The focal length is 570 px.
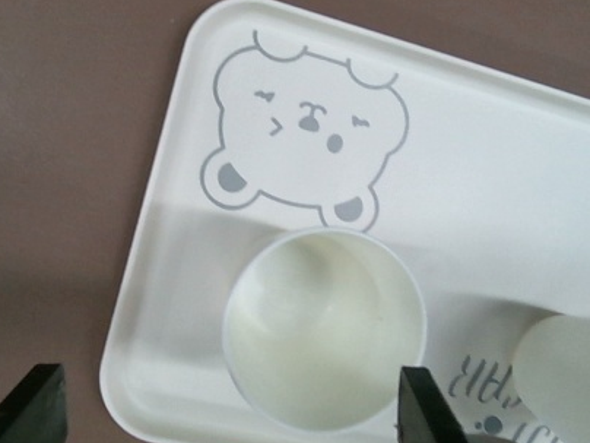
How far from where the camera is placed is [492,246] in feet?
1.022

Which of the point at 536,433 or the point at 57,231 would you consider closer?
the point at 57,231

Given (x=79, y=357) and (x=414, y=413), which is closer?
(x=414, y=413)

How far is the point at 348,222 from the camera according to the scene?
295 millimetres

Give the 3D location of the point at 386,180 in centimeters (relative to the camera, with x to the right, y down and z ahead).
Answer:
(4.7, -2.2, 29.7)

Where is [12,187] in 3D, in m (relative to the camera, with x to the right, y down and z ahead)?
(-0.136, -0.016, 0.265)

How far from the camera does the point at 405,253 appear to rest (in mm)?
303

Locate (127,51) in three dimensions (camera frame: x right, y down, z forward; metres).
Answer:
(-0.083, -0.084, 0.271)

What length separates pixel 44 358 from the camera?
274 millimetres

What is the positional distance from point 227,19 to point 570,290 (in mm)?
236

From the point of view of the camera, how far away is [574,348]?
0.275m

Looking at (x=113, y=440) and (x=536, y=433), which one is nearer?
(x=113, y=440)

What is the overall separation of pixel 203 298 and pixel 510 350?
16.9cm

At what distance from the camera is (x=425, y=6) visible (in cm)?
29.8

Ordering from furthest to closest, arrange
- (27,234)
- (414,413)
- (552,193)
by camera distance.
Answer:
1. (552,193)
2. (27,234)
3. (414,413)

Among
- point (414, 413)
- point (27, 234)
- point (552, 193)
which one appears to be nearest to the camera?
point (414, 413)

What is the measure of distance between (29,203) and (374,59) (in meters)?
0.187

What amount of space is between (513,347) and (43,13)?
299 mm

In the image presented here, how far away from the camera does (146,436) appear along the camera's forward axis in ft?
0.901

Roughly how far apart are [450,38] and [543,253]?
0.128m

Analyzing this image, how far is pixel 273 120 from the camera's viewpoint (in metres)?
0.284

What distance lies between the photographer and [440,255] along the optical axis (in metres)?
0.306

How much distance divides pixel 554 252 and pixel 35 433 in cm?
27.6
